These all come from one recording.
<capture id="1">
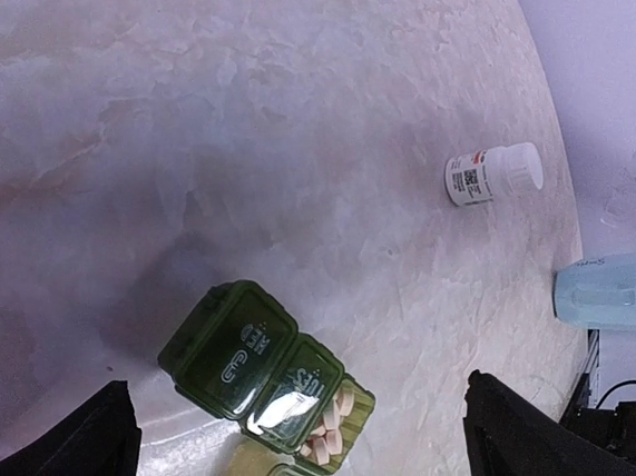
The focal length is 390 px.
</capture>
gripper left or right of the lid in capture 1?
right
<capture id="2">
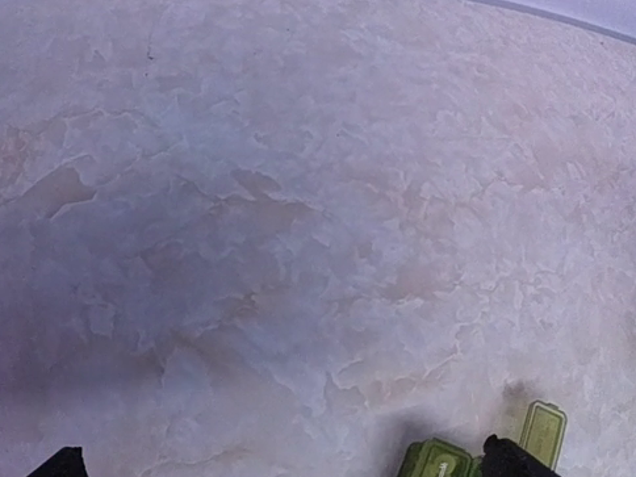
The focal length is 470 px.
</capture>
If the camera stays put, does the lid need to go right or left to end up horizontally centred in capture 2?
left
